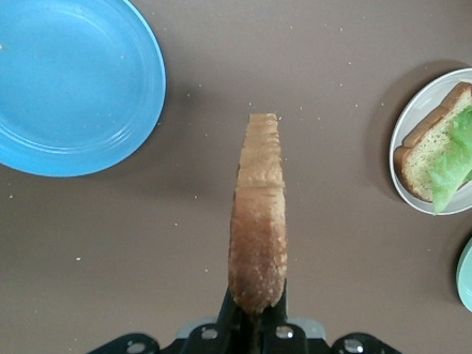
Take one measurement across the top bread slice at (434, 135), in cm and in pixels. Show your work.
Physical size ≈ 14.7 cm
Opposite edges: (407, 188), (462, 82)
Size in pixels = √((462 − 407)² + (188 − 82)²) = 119 px
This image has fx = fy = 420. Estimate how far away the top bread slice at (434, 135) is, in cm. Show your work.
Distance from the camera = focal length × physical size ÷ size in pixels = 420 × 14.7 ÷ 119 = 51.9 cm
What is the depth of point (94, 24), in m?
0.38
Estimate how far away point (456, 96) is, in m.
0.50
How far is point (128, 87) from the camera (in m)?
0.41
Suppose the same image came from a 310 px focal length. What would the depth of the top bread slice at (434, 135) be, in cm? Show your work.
Distance from the camera = focal length × physical size ÷ size in pixels = 310 × 14.7 ÷ 119 = 38.3 cm
